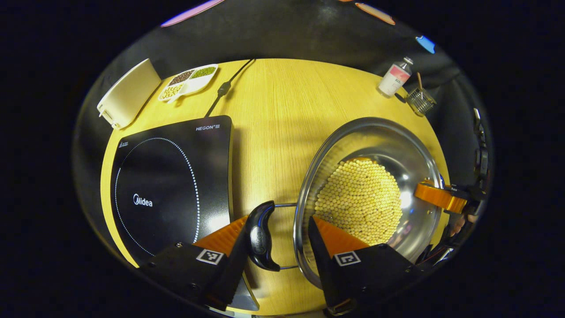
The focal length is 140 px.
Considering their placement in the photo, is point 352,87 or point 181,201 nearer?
point 181,201

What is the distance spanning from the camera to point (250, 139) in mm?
202

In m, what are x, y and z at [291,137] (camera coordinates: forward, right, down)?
(0.209, 0.012, -0.041)

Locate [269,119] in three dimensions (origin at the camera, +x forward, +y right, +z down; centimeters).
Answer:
(21.9, -2.1, -7.7)

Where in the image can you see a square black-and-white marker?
(209, 256)

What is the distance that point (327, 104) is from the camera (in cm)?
24.7

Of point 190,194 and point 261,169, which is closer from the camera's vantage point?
point 190,194

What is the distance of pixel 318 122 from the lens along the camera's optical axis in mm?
226

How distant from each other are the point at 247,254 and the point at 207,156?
0.390 feet

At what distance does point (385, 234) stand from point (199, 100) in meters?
0.434

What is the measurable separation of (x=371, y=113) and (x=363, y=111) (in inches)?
1.06

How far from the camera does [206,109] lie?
0.219 metres

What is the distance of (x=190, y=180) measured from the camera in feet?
0.418

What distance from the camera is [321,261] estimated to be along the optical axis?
7.2cm

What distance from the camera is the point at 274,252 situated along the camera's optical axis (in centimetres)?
14.8

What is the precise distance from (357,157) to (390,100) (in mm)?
315

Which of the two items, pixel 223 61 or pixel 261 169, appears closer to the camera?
pixel 261 169

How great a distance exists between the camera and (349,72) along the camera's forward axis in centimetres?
32.1
